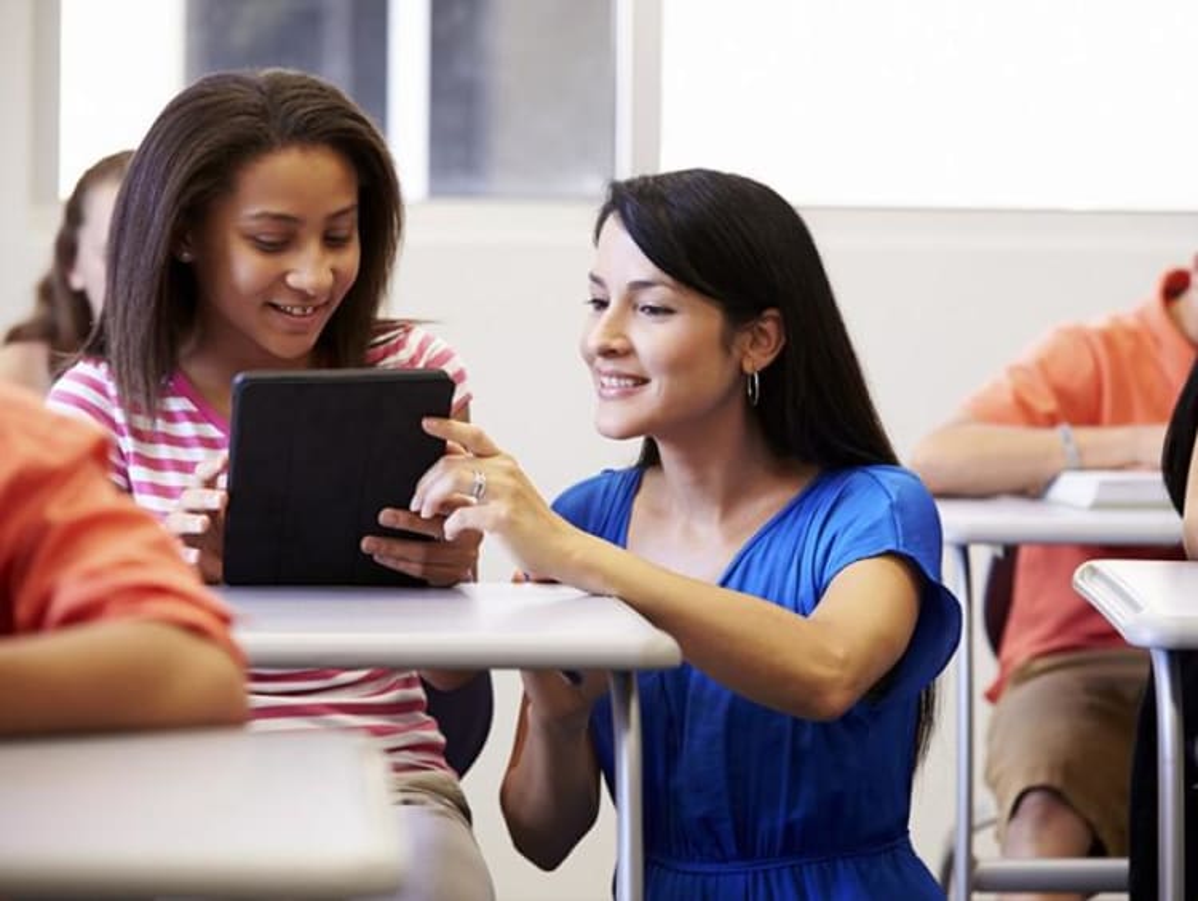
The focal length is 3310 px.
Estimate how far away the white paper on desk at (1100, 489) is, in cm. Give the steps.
Opposite edges: (1046, 490), (1167, 490)
Actual size ≈ 12.4 cm
Apparent size = 1167 − 1046 = 121 px
Distance = focal length × actual size / apparent size = 3310 × 12.4 / 121 = 339.2 cm
